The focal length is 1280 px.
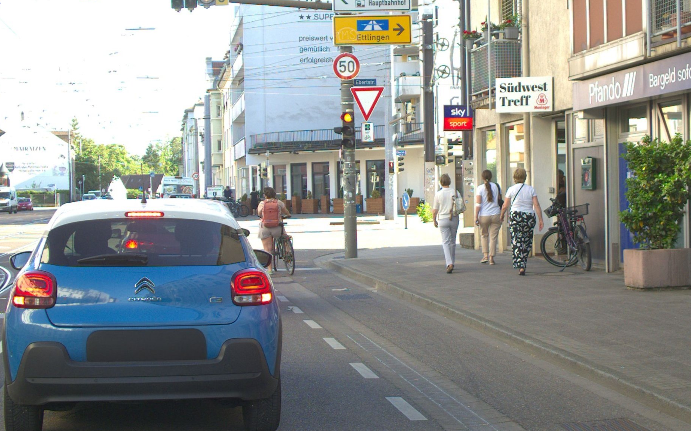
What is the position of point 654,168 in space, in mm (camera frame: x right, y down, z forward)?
(3873, -581, 16088)

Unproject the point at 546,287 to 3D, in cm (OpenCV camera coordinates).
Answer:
(272, 97, 1732)

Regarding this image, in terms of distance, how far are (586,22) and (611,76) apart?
1.16 metres

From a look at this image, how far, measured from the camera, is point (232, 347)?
748cm

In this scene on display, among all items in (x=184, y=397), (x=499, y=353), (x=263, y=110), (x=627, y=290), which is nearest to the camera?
(x=184, y=397)

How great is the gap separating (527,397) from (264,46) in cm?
6977

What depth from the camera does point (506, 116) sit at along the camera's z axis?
2594 centimetres

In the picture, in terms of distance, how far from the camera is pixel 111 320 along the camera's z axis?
7.42 meters

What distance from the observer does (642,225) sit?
1609cm

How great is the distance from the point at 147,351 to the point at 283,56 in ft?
234

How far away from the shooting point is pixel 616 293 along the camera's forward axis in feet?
52.9

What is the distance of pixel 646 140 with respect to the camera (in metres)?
18.5

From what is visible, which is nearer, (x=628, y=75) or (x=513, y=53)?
(x=628, y=75)

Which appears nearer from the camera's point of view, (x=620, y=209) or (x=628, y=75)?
(x=628, y=75)

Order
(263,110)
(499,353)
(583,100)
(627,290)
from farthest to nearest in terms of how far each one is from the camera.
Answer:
(263,110), (583,100), (627,290), (499,353)

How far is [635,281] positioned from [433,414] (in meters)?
7.96

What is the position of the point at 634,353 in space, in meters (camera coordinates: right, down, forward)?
(2.45, 1.17, 10.89)

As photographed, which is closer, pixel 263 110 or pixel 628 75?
pixel 628 75

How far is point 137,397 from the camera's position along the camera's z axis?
7.31 metres

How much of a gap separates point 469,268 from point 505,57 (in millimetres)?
4317

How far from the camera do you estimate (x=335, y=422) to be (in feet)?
28.2

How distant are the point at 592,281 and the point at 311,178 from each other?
5976 centimetres

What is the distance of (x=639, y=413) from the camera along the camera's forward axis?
878 centimetres
